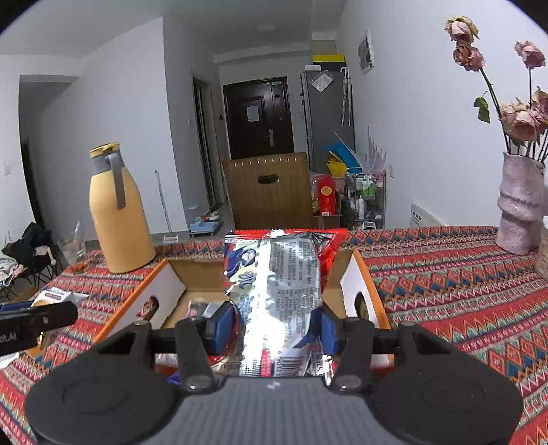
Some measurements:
The spot at pixel (183, 70) lies at roughly 2.5 m from the camera.
The camera depth at the spot at pixel (303, 142) is 4.4 m.
In this image, the depth of the spot at pixel (412, 203) is roughly 1.3 m.
